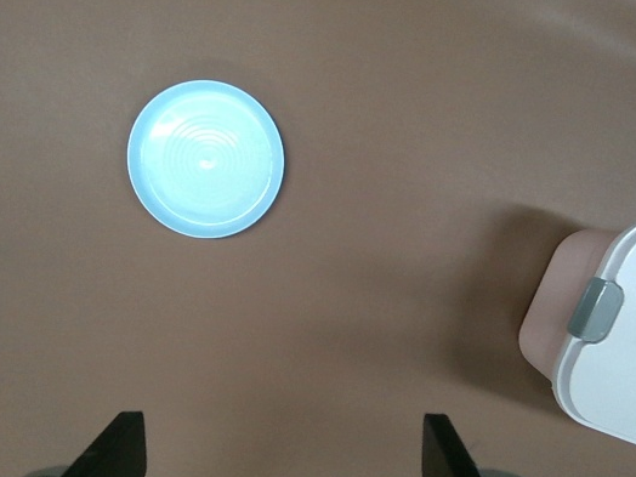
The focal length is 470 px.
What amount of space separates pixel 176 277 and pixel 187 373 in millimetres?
129

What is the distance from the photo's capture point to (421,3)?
1.906 ft

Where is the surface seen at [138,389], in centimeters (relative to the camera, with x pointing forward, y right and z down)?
(60.6, -23.6, 19.8)

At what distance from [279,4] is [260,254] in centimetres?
30.0

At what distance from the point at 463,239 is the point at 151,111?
0.418 m

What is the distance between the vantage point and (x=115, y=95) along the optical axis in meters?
0.565

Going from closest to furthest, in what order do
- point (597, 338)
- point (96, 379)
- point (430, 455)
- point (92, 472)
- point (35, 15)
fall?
point (92, 472)
point (430, 455)
point (597, 338)
point (35, 15)
point (96, 379)

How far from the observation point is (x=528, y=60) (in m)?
0.599

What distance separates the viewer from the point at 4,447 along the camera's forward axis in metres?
0.601

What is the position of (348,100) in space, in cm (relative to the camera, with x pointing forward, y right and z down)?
(58.7, 3.8, -16.9)

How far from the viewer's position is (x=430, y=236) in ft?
2.013

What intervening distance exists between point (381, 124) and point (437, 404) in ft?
1.261

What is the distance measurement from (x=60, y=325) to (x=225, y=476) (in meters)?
0.298

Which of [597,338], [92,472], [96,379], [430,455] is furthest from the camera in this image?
[96,379]

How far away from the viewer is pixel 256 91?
1.894 feet

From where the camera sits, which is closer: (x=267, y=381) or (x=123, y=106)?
(x=123, y=106)

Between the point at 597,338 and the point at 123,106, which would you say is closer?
the point at 597,338

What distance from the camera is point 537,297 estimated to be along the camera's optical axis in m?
0.607

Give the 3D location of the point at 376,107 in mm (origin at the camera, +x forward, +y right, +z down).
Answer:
(591, 73, -161)

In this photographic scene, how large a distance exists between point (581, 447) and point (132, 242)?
68.6 centimetres

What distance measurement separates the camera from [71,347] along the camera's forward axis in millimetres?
593

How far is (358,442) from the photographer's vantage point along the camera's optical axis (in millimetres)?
637

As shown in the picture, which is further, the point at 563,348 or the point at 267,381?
the point at 267,381
